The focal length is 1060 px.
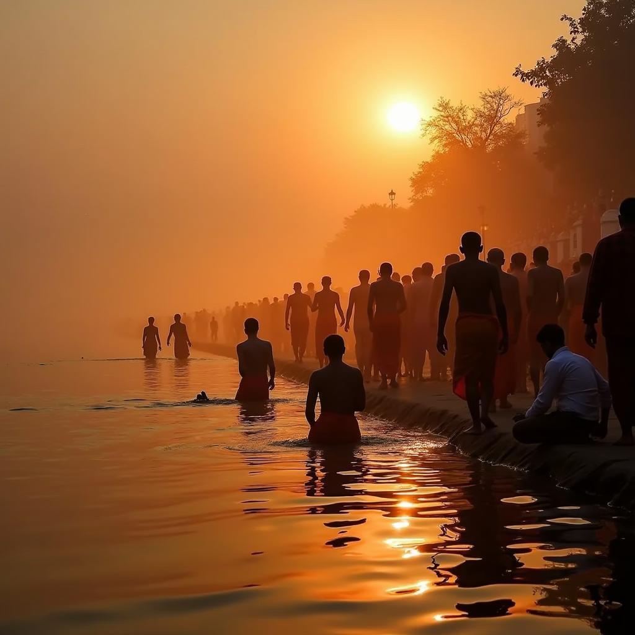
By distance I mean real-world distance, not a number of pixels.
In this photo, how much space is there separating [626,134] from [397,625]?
3918cm

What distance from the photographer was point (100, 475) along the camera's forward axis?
32.0 ft

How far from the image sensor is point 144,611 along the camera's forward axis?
5.02 meters

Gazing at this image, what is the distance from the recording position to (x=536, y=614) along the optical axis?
491 cm

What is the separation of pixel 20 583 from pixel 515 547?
113 inches

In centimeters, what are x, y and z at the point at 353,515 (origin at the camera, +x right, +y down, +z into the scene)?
(25, 140, 753)

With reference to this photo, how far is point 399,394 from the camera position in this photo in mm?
16953

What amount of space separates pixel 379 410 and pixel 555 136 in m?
30.2

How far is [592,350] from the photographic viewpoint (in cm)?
1588

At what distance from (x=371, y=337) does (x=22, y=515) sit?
14895 millimetres

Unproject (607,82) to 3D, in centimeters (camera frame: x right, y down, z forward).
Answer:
(1131, -918, 4131)

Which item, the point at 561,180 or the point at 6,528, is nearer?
the point at 6,528

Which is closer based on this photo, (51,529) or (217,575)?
(217,575)

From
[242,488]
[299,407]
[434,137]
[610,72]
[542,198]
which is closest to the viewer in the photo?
[242,488]

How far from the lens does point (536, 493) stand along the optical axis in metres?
8.55

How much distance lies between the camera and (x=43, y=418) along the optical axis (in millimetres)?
16266

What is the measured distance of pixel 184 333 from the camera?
37.2 metres

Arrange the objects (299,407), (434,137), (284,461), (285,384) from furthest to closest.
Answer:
(434,137) → (285,384) → (299,407) → (284,461)

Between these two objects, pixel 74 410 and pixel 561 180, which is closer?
pixel 74 410

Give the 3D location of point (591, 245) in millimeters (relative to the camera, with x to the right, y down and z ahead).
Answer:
(11487, -3005, 44438)

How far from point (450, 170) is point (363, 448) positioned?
62365 millimetres

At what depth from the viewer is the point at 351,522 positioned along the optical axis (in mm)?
7238

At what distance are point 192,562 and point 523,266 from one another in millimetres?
10608
